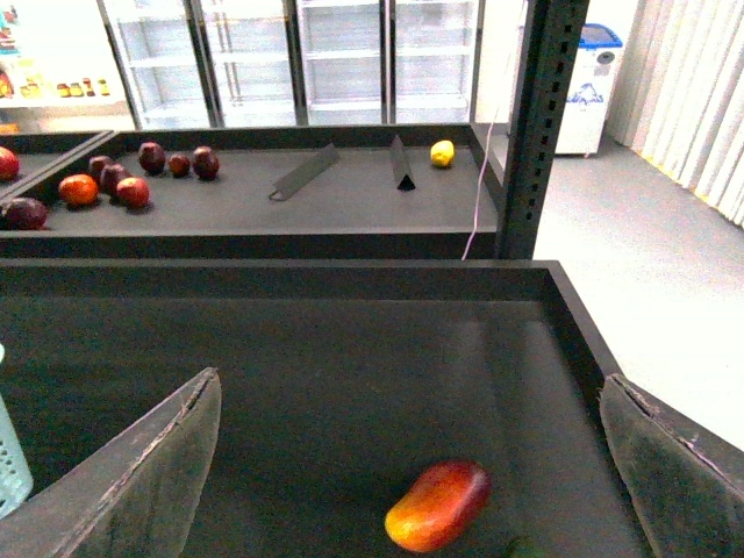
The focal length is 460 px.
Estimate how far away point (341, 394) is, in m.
0.647
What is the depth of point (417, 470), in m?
0.538
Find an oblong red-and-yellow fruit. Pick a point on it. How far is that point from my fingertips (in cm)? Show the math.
Where the fingertips would meet: at (408, 388), depth ≈ 10.0 cm
Oblong red-and-yellow fruit: at (438, 506), depth ≈ 45.4 cm
Ahead = object depth - fingertip depth = 45.4 - 10.0 = 35.4 cm
Right of the fingertips ≈ 5.8 cm
Down from the fingertips ≈ 19.6 cm
Total distance = √(ahead² + right² + down²) = √(35.4² + 5.8² + 19.6²) = 40.9 cm
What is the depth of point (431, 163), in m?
1.359
